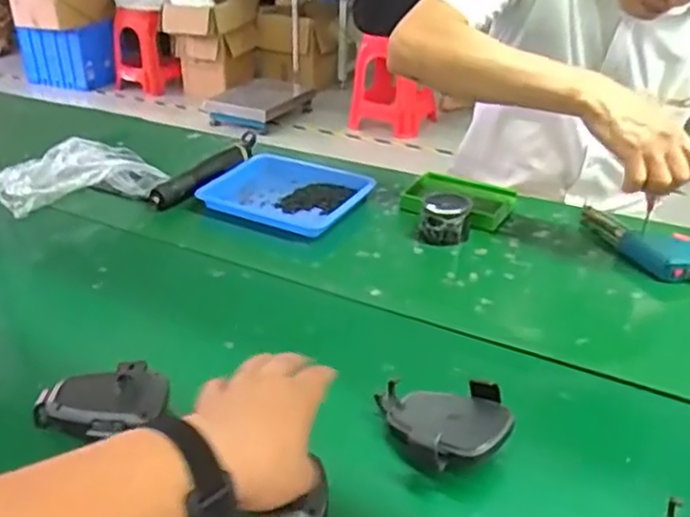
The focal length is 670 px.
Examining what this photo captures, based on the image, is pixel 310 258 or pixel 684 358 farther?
pixel 310 258

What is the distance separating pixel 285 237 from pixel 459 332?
28.8 centimetres

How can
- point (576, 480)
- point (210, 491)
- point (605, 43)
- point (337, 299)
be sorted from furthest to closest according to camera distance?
point (605, 43) > point (337, 299) > point (576, 480) > point (210, 491)

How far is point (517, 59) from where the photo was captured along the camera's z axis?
801mm

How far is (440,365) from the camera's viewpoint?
68.1cm

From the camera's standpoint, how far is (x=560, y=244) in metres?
0.876

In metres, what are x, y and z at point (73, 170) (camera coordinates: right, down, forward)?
(-0.420, -0.136, 1.011)

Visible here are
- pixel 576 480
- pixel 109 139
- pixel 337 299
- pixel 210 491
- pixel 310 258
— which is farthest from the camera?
pixel 109 139

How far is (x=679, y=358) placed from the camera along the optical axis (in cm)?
68.2

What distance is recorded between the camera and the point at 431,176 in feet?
3.279

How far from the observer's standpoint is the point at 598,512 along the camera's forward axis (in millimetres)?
531

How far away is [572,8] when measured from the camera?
951 millimetres

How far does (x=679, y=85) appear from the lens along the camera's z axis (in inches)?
39.18

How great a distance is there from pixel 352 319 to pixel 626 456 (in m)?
0.294

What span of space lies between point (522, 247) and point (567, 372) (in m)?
0.220

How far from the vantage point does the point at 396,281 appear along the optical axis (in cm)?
80.1

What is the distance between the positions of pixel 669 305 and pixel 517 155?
1.340ft

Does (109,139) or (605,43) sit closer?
(605,43)

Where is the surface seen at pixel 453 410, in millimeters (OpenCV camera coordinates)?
(92, 129, 575)

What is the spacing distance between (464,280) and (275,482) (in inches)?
18.07

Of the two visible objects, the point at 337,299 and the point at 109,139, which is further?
the point at 109,139

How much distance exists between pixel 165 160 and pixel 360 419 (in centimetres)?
81.3

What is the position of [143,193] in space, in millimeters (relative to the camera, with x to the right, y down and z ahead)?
(-311, -101, 1019)
